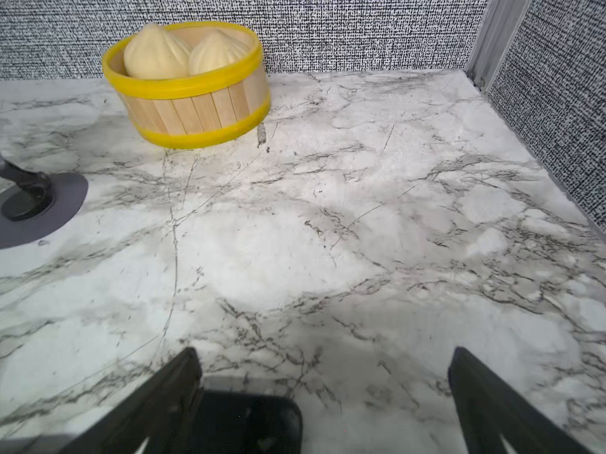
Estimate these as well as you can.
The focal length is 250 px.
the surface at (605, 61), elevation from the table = 60 mm
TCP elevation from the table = 61 mm
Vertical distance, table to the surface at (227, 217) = 0 mm
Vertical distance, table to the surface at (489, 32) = 35 mm
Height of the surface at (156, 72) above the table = 50 mm
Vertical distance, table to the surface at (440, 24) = 42 mm
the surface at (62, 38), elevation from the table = 40 mm
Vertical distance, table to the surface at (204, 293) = 0 mm
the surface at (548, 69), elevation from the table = 30 mm
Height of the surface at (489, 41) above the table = 27 mm
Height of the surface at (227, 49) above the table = 67 mm
